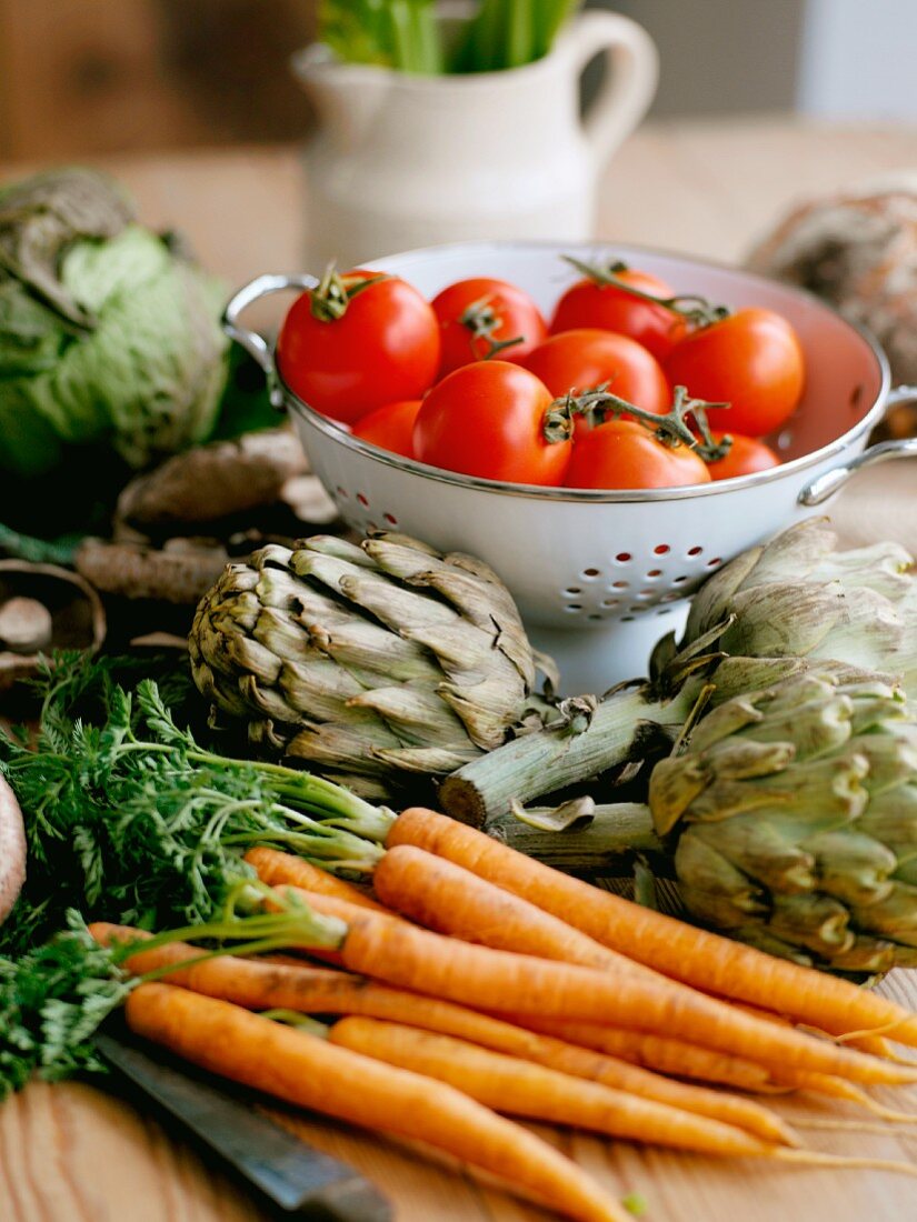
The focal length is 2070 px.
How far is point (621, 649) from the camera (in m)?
0.74
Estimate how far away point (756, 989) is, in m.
0.60
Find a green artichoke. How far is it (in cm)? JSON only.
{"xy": [365, 657], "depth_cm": 64.9}
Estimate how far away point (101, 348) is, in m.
0.90
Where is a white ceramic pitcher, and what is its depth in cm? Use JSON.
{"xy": [467, 144], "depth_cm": 95.7}
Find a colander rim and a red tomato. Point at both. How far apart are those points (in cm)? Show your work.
Colander rim: pixel (604, 493), depth ≈ 66.3 cm
Red tomato: pixel (359, 347), depth ≈ 72.2 cm
Offset across the image ≈ 9.8 cm
Depth offset = 72.2 − 66.3 = 5.9 cm
Distance = √(offset across the image² + depth offset²) = √(9.8² + 5.9²) = 11.4 cm
